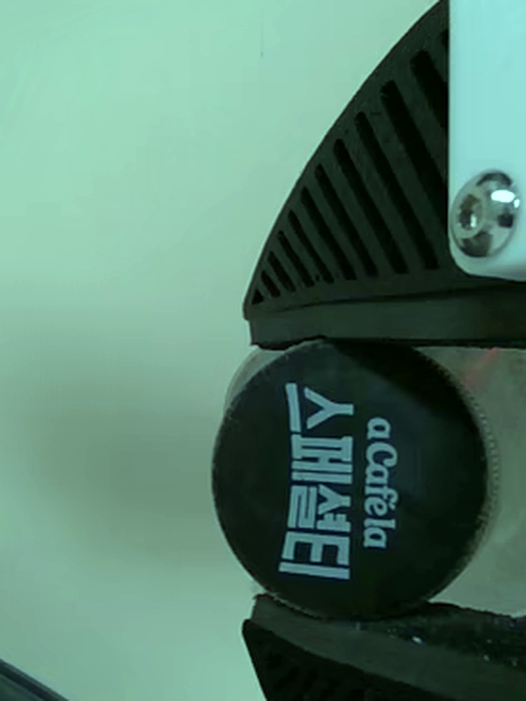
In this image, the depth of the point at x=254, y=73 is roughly 0.282 metres.
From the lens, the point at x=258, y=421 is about 0.107 metres away.
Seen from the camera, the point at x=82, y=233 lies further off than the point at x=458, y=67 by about 0.229 metres.
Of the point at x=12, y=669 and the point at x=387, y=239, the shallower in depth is the point at x=387, y=239.
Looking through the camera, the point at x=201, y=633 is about 0.285 metres away.
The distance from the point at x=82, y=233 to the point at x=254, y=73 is 0.091 metres.
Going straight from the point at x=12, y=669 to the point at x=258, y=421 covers 0.265 metres.
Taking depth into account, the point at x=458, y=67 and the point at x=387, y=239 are 0.024 metres apart.
